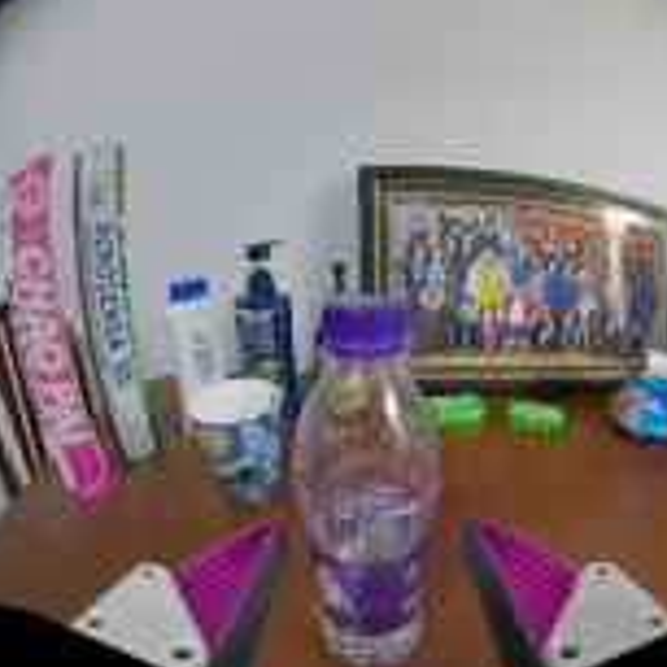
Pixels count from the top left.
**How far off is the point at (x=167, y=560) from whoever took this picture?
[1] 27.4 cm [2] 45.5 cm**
[1]

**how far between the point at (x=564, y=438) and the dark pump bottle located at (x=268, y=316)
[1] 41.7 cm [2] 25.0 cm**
[1]

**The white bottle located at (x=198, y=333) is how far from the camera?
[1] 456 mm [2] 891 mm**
[1]

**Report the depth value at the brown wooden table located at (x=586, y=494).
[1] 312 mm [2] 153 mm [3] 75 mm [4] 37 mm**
[1]

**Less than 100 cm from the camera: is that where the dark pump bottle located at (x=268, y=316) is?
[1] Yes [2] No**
[1]

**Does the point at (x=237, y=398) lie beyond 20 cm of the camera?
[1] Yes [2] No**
[1]

